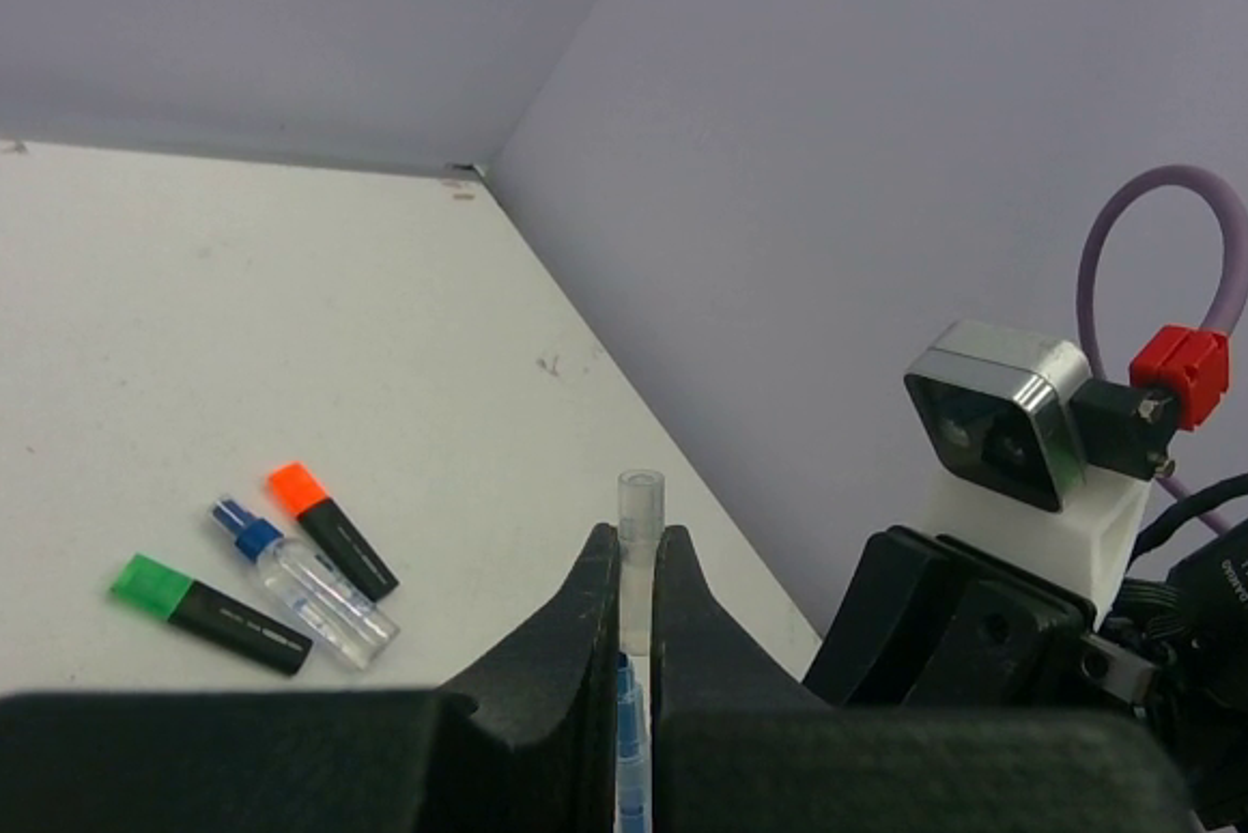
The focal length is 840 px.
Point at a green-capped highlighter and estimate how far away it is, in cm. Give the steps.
Pixel: (207, 612)
Edge pixels: (120, 573), (305, 660)
Apparent span = sqrt((305 - 120)**2 + (660 - 573)**2) = 204 px
Physical span ~ 10.4 cm
Distance from the camera = focal length * physical span / apparent span = 840 * 10.4 / 204 = 42.8 cm
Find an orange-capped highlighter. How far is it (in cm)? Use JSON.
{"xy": [332, 530], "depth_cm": 52.9}
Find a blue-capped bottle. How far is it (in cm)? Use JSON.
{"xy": [306, 586], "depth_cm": 48.5}
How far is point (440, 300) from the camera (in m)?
0.763
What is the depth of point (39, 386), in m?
0.482
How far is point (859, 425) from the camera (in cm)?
79.9
